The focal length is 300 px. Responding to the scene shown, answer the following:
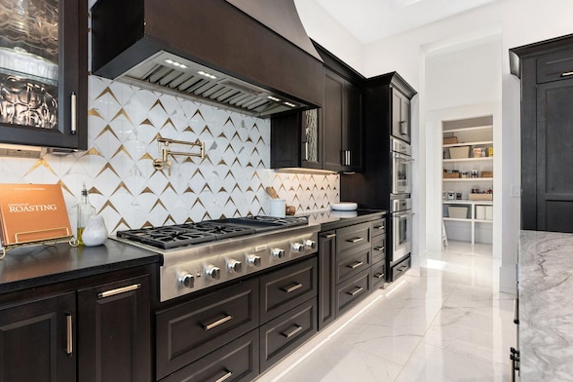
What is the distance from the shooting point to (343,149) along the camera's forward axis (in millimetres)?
3398

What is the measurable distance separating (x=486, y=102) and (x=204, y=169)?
533 cm

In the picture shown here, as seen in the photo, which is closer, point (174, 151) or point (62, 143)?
point (62, 143)

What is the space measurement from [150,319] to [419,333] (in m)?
2.20

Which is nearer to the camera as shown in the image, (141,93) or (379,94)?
(141,93)

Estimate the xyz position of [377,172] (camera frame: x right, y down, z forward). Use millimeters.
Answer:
(1096, -216, 3666)

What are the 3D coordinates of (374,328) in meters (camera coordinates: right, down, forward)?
(0.75, 1.19, 2.59)

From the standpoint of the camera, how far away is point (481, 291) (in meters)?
3.52

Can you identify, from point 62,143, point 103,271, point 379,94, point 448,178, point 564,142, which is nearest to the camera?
point 103,271

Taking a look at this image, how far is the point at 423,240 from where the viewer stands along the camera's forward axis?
4.50 metres

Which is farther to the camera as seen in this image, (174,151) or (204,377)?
(174,151)

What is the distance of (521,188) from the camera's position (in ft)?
9.90

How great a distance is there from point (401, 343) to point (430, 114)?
4819 millimetres

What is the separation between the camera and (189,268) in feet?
4.58

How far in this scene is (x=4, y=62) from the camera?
1188mm

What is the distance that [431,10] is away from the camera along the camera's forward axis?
3945 millimetres

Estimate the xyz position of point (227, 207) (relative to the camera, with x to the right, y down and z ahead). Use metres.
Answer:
(-0.48, 0.13, 2.42)

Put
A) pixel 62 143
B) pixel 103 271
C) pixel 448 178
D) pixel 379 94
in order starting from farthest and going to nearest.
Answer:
pixel 448 178, pixel 379 94, pixel 62 143, pixel 103 271

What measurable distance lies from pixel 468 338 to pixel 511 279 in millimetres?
1566

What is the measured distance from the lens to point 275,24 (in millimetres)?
2067

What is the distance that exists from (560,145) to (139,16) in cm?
355

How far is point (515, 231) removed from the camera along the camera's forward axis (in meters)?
3.52

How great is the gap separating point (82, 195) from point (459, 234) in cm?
704
